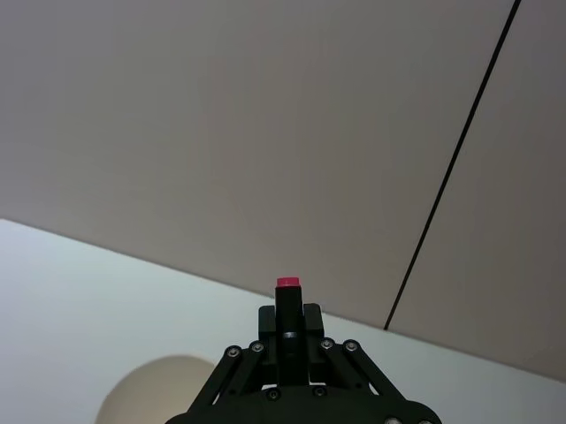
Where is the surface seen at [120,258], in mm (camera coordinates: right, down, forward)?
(-227, 65, 491)

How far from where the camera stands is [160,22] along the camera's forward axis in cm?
32.6

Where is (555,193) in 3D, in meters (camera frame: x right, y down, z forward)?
(0.241, -0.017, 0.303)

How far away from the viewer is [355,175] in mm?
349

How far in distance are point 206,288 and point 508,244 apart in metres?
0.353

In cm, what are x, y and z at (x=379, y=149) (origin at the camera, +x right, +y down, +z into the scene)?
(9.4, -5.9, 32.9)

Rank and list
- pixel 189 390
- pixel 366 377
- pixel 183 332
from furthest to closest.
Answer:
pixel 183 332, pixel 189 390, pixel 366 377

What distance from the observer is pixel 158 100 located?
36.6cm

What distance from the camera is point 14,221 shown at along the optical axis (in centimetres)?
52.2

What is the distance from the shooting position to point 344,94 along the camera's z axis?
314 millimetres

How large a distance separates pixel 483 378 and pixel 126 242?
0.483m

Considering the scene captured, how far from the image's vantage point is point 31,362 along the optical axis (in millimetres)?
348

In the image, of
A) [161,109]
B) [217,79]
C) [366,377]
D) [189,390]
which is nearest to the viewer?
[366,377]

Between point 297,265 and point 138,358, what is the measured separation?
20.3 cm

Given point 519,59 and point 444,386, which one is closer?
point 519,59

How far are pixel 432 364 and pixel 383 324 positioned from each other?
0.228 ft

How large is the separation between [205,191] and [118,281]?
0.580 ft

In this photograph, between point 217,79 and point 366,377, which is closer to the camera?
point 366,377

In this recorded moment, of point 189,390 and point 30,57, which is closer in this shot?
point 189,390

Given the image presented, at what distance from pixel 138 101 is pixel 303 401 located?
35.6cm

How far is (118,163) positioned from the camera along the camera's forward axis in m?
0.423

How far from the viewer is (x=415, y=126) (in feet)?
1.018

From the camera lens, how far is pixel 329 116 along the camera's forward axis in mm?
327
